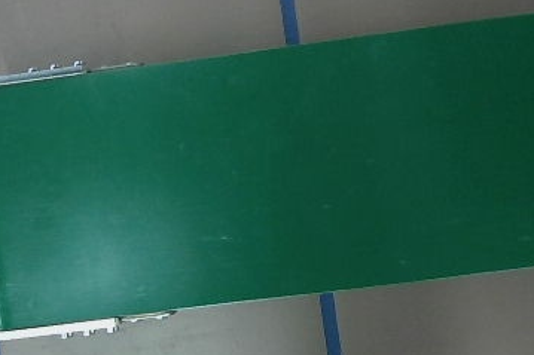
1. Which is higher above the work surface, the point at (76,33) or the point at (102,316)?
The point at (102,316) is higher.
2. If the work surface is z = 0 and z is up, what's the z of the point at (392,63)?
It's 6.7 cm up.
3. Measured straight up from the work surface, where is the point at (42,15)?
Its height is 0.0 cm.
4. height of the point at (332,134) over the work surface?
It's 6.7 cm up.
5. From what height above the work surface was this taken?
It's 48.4 cm up.
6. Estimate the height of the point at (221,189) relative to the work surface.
Its height is 6.8 cm.
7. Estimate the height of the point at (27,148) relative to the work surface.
Its height is 6.8 cm.
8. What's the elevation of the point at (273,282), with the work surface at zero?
Its height is 7.0 cm.
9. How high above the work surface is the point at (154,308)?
Its height is 7.0 cm.
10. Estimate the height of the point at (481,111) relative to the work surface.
Its height is 6.7 cm.
